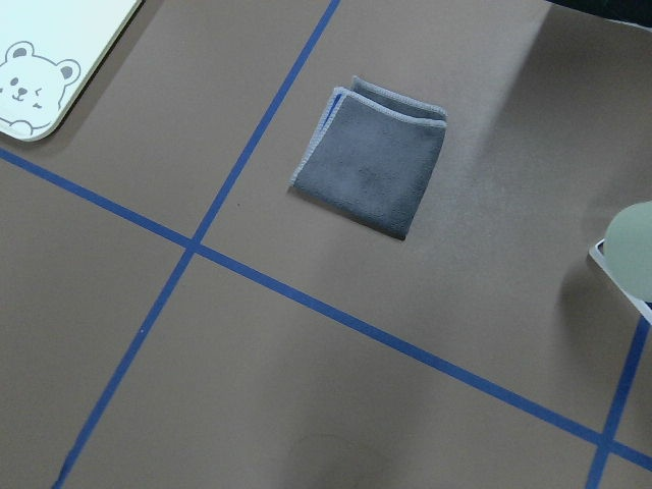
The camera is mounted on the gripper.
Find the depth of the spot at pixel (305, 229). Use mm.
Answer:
457 mm.
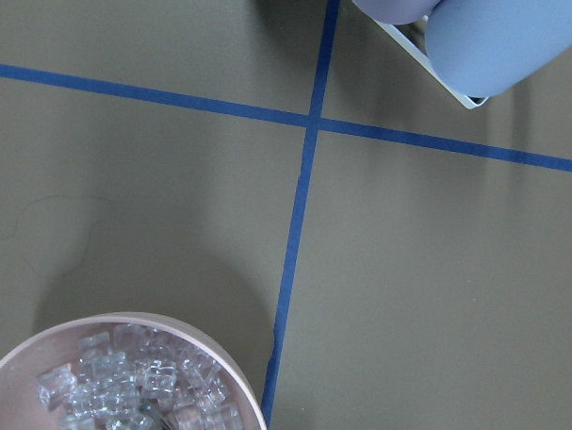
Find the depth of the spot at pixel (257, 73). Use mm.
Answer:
359 mm.
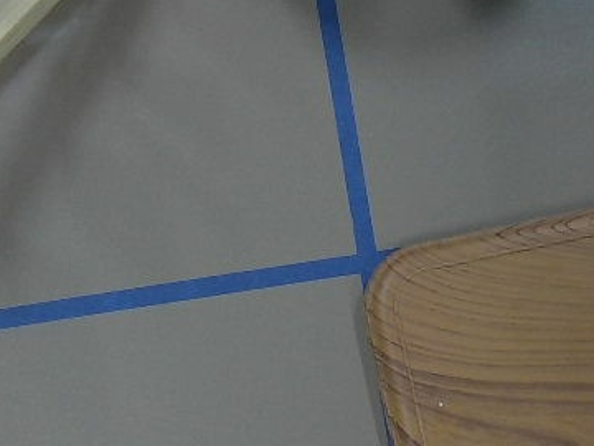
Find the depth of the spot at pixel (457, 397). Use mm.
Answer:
365 mm.
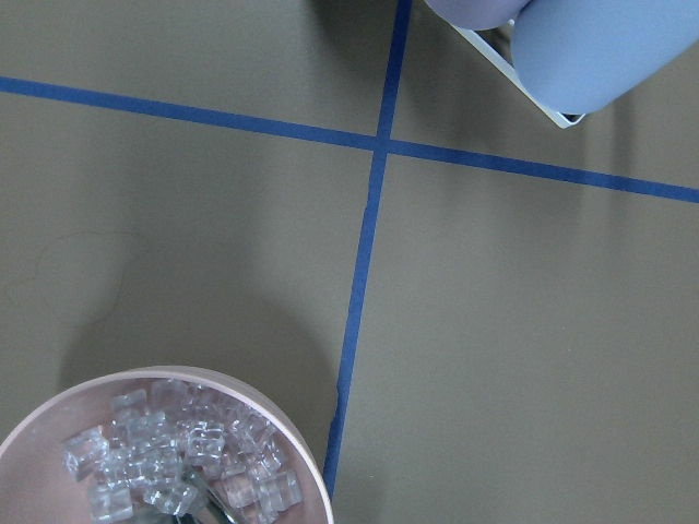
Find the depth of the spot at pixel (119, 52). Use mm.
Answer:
348 mm.
